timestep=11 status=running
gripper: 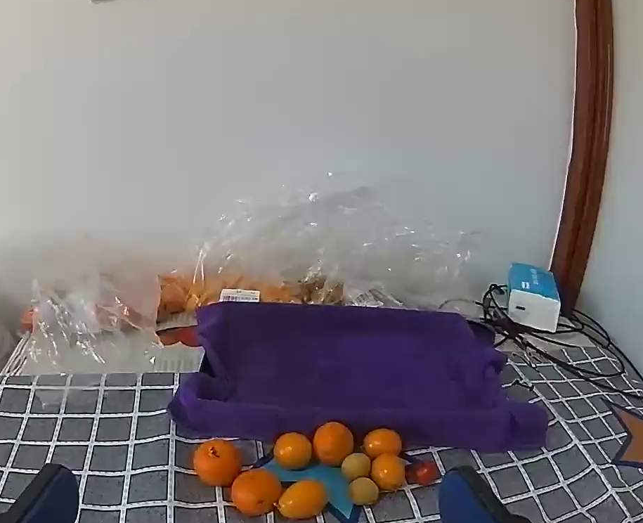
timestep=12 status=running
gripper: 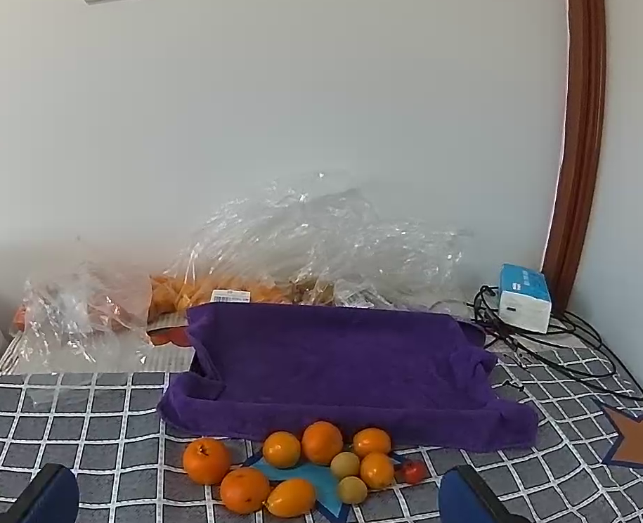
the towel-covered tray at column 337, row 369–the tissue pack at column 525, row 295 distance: 34.4 cm
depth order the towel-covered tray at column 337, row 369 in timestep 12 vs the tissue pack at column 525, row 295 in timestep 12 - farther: the tissue pack
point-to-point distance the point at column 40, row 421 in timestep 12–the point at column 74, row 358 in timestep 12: 9.6 cm
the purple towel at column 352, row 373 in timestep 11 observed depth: 49.0 cm
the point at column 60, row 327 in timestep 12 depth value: 45.4 cm
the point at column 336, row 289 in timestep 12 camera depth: 61.2 cm
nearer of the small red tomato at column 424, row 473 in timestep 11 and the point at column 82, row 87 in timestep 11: the small red tomato at column 424, row 473 in timestep 11
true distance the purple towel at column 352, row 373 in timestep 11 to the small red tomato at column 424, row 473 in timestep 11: 16.6 cm
